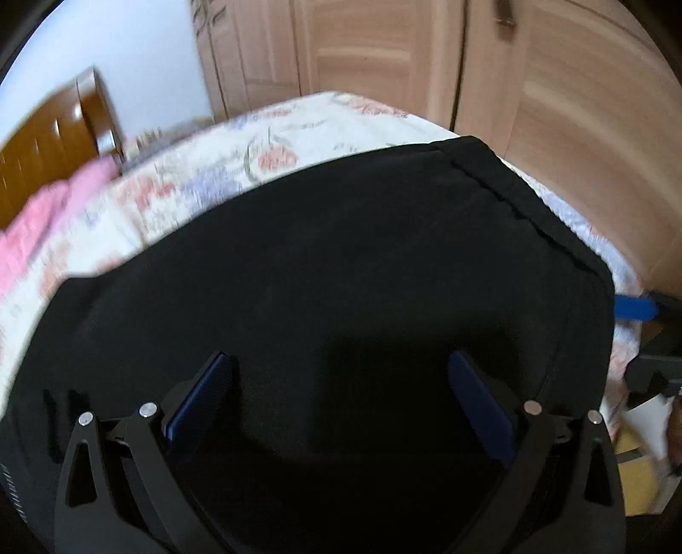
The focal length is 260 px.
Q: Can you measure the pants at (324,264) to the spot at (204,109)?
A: ~69 in
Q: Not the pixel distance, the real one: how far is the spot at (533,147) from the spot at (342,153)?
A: ~9 in
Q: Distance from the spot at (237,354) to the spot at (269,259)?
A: ~2 in
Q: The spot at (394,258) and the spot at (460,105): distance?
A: ~11 in
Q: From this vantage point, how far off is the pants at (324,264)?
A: ~5 in
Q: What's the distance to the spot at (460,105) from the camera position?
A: ~10 in
